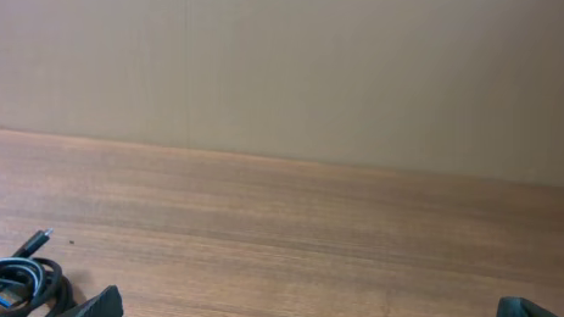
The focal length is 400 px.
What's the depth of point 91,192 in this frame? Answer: about 51.4 centimetres
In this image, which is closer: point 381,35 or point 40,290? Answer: point 40,290
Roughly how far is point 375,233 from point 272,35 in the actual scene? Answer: about 31.5 centimetres
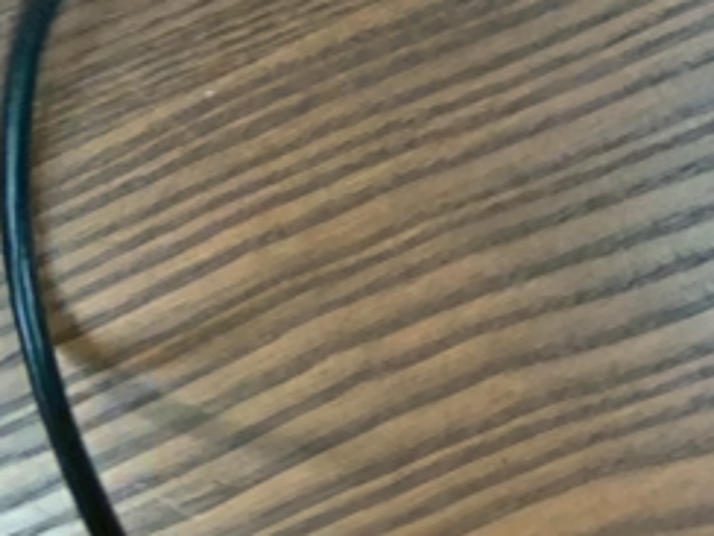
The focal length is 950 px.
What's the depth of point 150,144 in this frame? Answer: about 15.9 centimetres
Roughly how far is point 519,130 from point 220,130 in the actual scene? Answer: about 5.1 centimetres
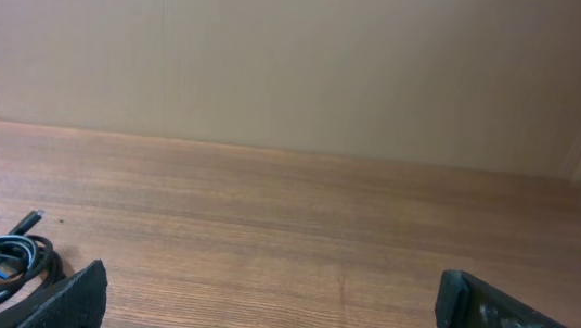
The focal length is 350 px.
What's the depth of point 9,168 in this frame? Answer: about 48.0 centimetres
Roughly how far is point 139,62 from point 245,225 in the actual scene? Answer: about 35.2 centimetres
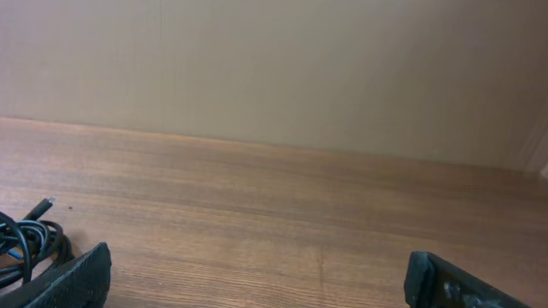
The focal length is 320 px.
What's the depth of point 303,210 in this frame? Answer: about 44.4 centimetres
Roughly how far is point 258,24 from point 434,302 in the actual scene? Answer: about 53.7 centimetres
